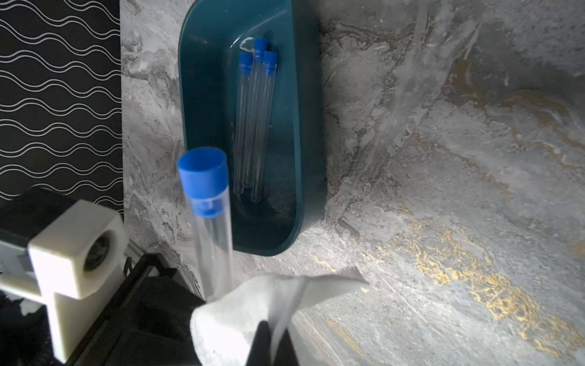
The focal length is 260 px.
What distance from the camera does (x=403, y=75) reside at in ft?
0.722

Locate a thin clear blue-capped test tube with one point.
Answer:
[213,243]

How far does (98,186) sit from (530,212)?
30.45 inches

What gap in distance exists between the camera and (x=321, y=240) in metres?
0.278

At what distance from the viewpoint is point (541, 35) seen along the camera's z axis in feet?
0.568

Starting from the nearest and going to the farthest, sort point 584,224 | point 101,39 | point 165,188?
point 584,224
point 165,188
point 101,39

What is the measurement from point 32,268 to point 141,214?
490 mm

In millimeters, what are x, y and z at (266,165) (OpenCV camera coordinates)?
(-33, -19, 315)

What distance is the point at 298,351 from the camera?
0.115m

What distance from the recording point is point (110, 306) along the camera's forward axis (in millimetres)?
149

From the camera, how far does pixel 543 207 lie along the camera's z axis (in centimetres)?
17.7

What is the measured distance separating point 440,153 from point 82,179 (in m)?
0.721

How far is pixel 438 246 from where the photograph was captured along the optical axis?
0.702ft

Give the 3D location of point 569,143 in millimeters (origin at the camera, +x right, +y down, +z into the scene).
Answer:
(167, -22, 169)

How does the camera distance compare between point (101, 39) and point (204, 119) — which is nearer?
point (204, 119)

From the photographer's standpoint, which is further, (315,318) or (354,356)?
(315,318)

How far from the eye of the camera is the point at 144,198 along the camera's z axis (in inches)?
20.95

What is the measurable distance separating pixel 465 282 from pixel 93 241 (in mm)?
245

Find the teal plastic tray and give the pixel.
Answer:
(309, 130)
